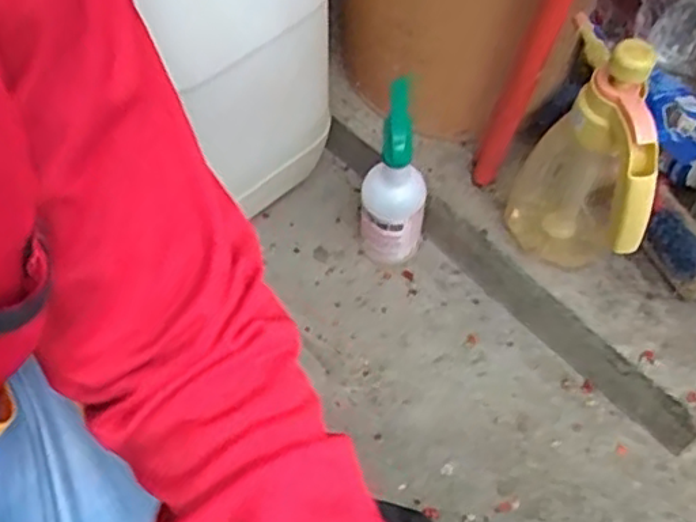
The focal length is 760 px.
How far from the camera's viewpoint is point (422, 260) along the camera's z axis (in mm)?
950

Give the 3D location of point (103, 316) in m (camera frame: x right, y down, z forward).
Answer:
(-0.094, 0.021, 0.296)

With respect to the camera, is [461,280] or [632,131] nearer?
[632,131]

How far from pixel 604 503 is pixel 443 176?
0.404 meters

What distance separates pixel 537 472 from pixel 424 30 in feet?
1.588

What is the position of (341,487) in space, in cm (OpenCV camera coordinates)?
(-0.3, 9.7, 32.8)

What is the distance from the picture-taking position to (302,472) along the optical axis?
320 millimetres

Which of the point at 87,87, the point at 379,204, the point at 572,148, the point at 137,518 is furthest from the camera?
the point at 379,204

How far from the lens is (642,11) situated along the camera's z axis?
3.251ft

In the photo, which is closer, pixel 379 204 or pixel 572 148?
pixel 572 148

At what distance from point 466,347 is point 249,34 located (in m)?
0.415

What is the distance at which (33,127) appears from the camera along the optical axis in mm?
224

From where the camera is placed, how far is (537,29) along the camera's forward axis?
733mm

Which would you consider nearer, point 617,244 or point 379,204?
point 617,244

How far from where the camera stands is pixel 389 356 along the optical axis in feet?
2.984

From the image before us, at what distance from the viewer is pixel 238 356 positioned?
33.9 centimetres

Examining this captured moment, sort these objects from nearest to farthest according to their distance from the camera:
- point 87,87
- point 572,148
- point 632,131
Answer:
1. point 87,87
2. point 632,131
3. point 572,148

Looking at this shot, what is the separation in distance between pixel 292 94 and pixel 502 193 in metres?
0.268

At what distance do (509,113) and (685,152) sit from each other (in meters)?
0.224

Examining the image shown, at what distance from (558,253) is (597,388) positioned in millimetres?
157

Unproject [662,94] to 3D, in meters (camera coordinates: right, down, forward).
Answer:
(0.364, -0.193, 0.878)

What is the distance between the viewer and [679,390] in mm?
786

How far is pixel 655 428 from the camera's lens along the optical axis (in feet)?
2.663
